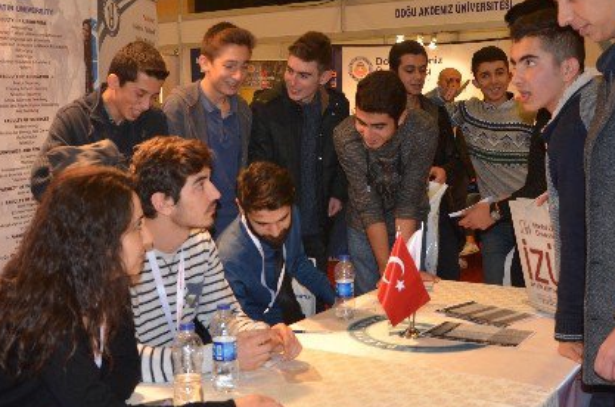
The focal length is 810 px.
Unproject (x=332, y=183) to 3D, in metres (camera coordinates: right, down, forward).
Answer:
(0.12, -0.10, 3.92)

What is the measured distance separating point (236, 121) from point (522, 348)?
208 centimetres

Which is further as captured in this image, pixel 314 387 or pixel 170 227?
pixel 170 227

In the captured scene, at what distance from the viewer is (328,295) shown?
310cm

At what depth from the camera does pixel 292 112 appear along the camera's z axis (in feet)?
12.7

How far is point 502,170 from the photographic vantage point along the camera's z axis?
13.1 feet

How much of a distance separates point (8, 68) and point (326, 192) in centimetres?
155

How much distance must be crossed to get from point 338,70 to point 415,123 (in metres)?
5.87

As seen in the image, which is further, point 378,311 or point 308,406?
point 378,311

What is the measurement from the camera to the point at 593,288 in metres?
1.69

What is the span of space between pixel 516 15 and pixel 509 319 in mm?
1768

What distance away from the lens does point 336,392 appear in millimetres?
1873

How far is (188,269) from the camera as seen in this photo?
7.86 ft

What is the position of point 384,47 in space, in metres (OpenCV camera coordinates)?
(0.87, -1.76, 9.17)

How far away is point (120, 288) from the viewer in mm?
1710

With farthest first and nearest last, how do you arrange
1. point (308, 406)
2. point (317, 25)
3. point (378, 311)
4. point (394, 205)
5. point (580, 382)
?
point (317, 25) → point (394, 205) → point (378, 311) → point (580, 382) → point (308, 406)

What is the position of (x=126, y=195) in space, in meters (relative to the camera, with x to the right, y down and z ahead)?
(-0.39, -0.02, 1.74)

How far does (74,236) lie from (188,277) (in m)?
0.76

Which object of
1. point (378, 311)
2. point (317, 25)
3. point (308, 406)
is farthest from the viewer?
point (317, 25)

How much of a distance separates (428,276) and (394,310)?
0.89 m

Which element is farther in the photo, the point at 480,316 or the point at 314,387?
the point at 480,316

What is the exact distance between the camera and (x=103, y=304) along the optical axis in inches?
65.3

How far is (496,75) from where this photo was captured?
4287 mm
